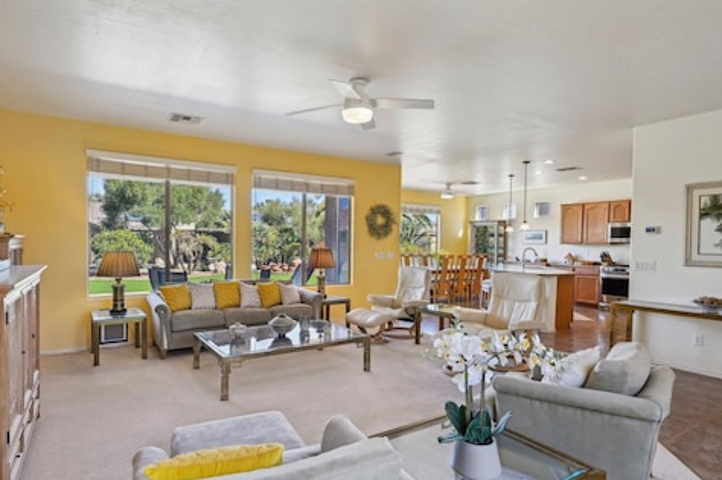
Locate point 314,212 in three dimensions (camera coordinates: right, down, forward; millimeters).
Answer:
(-761, -445, 6874)

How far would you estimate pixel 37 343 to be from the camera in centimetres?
300

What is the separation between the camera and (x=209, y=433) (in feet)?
6.61

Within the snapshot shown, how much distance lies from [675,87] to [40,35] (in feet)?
16.2

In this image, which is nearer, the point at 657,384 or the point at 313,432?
the point at 657,384

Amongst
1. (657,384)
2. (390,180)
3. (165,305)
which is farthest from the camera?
(390,180)

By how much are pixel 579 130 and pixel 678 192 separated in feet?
4.03

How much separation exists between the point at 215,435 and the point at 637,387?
6.84 feet

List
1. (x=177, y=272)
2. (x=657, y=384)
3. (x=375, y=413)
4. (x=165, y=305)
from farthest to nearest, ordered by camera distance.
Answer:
(x=177, y=272)
(x=165, y=305)
(x=375, y=413)
(x=657, y=384)

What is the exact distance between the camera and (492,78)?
3.56m

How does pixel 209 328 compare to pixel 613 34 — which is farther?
pixel 209 328

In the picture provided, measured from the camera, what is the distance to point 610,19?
8.56ft

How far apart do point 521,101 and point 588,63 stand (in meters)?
0.92

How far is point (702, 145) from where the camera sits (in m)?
4.55

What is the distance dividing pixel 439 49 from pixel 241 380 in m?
3.26

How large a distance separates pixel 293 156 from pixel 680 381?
5.38 meters

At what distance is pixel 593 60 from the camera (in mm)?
3192

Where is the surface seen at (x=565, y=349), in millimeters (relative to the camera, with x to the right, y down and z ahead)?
(2508, 1346, 5320)

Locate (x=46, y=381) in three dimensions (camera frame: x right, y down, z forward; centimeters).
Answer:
(-287, 129, 379)

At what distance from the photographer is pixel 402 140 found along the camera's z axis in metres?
5.85

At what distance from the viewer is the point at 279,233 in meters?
6.49

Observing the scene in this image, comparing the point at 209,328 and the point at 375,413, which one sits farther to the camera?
the point at 209,328

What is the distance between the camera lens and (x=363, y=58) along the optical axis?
10.3 ft
